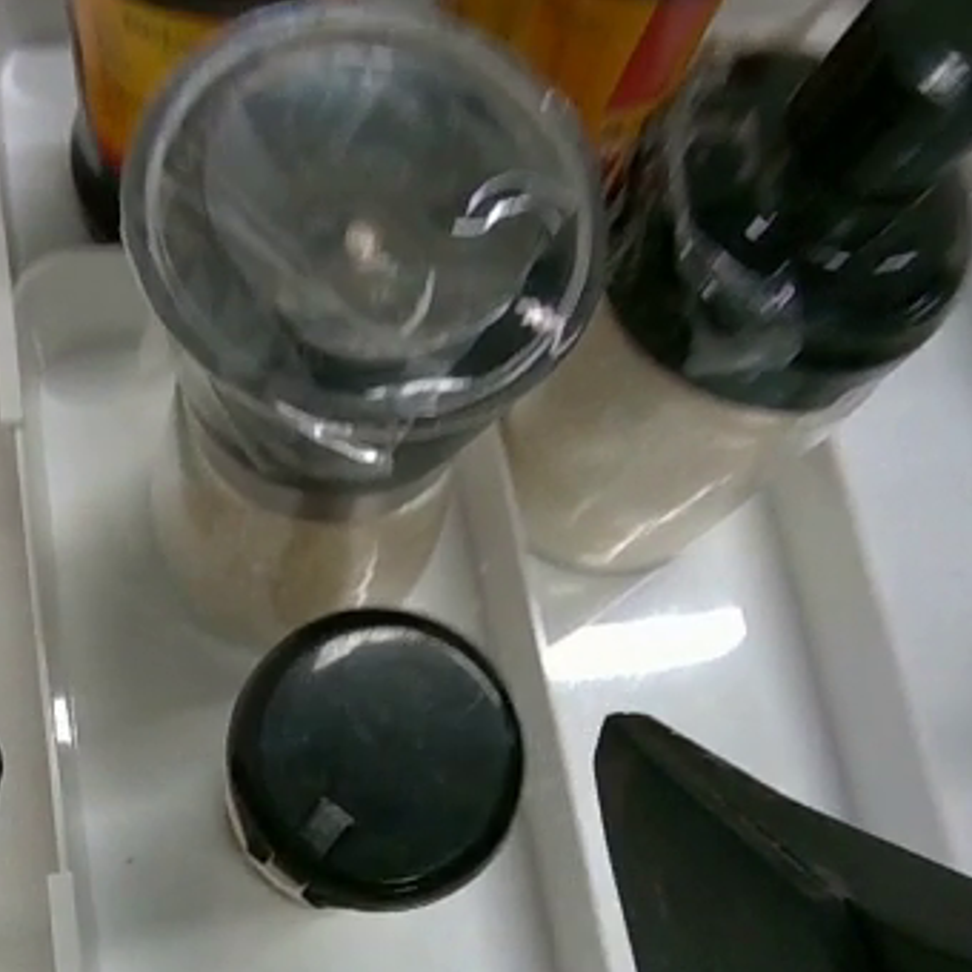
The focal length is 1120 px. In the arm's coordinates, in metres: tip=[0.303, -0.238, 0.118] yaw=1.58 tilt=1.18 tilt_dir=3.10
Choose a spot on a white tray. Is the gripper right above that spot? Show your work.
White tray: at (956, 636)
Spot straight below the gripper: (292, 740)
Gap right in the image: about 0.179 m
Gap up in the image: about 0.049 m
Image right, in the arm's axes = (cos(yaw), sin(yaw)) = (cos(1.58), sin(1.58)) = (-0.009, 1.000)
Image up, in the arm's axes = (-sin(yaw), cos(yaw)) = (-1.000, -0.009)
Move = gap right * image right + gap up * image up = 0.179 * (-0.009, 1.000) + 0.049 * (-1.000, -0.009) = (-0.051, 0.179) m
Goal = tip + move = (0.303, -0.238) + (-0.051, 0.179) = (0.252, -0.059) m
Distance to move = sqrt((-0.051)^2 + 0.179^2) = 0.186 m
Lined up (within 0.02 m)? 0.186 >= 0.02, so no
